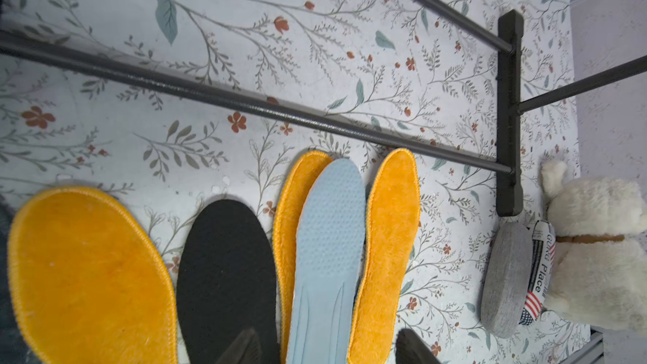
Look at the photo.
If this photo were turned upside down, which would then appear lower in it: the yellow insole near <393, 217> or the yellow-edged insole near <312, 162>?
The yellow-edged insole.
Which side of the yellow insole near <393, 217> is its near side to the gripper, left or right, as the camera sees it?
Left.
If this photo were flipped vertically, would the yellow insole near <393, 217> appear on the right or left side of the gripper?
Right.
